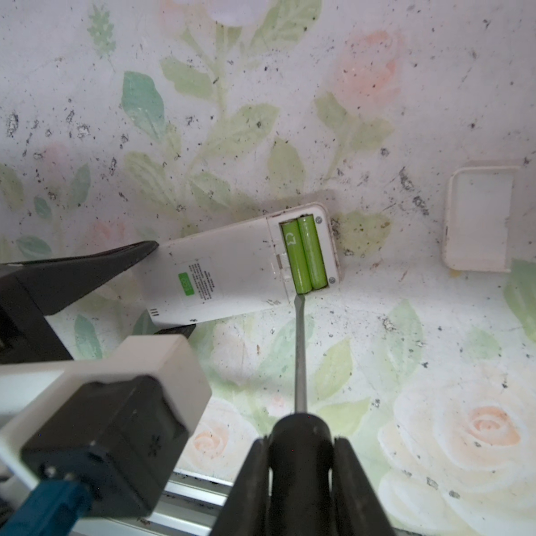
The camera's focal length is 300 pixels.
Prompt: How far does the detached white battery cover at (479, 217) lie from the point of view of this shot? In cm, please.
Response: I'd say 18.0 centimeters.

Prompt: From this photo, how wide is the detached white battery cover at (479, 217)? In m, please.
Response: Just about 0.036 meters.

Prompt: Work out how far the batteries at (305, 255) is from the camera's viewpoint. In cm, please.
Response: 18.7 centimeters from the camera.

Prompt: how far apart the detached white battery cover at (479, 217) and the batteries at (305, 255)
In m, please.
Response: I get 0.107 meters.

